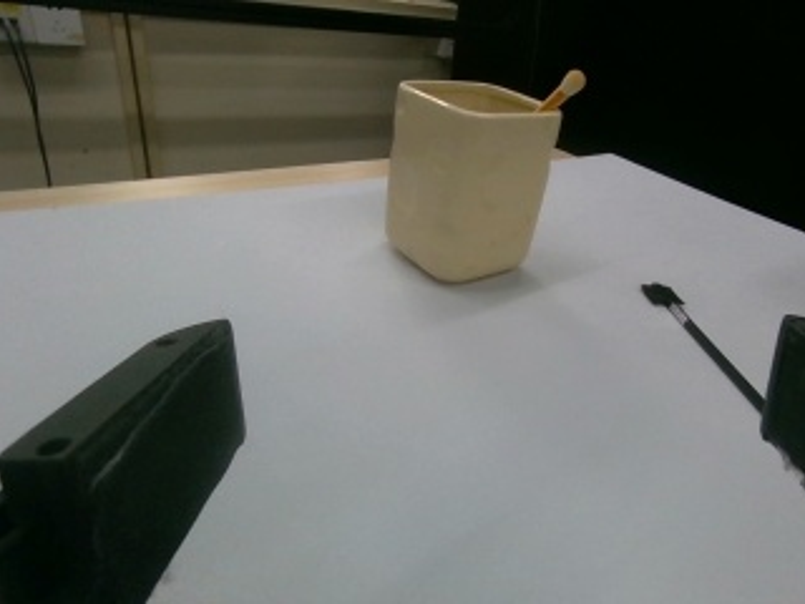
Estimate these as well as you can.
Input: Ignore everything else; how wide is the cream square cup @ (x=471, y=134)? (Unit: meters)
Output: 0.097 m
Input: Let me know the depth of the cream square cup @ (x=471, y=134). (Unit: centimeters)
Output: 29.7 cm
